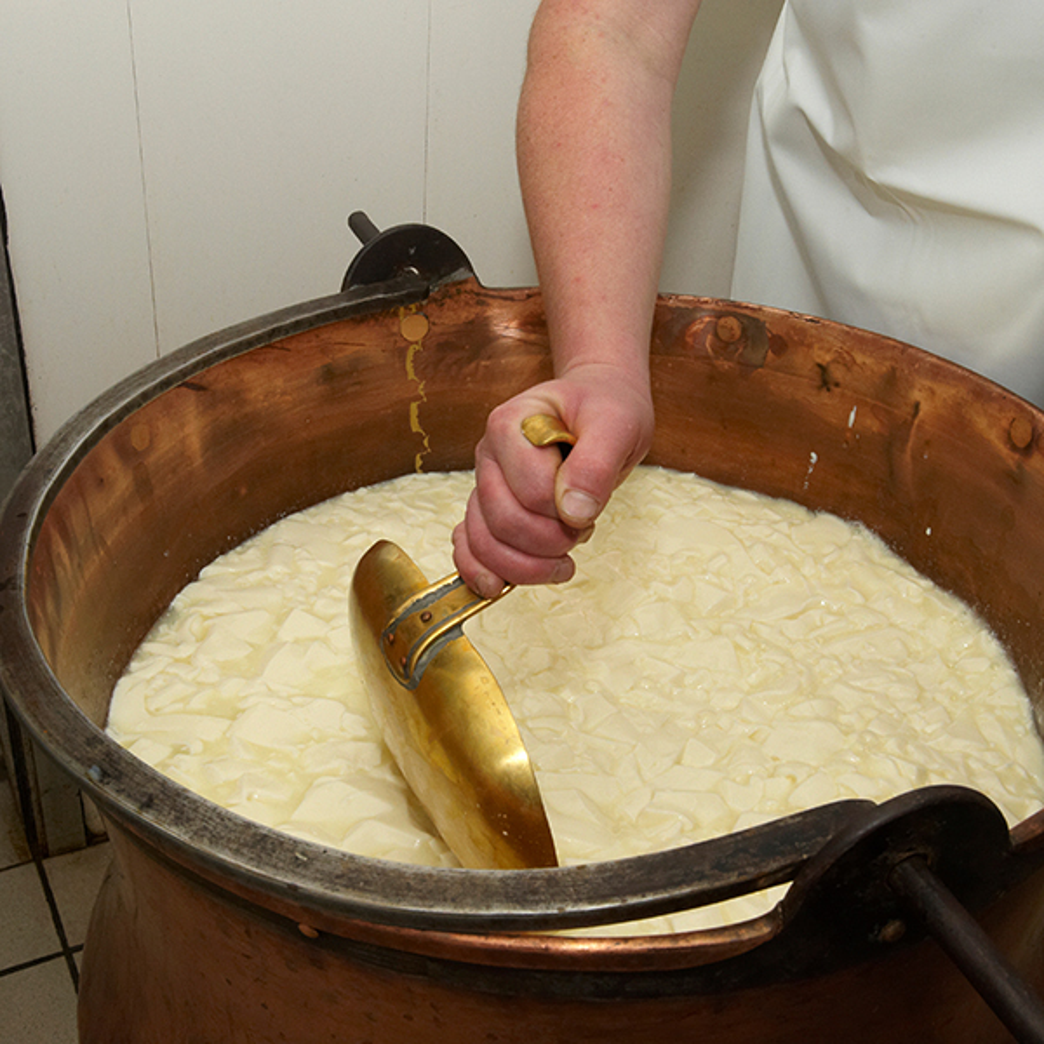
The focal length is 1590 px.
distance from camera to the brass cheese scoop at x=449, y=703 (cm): 89.5
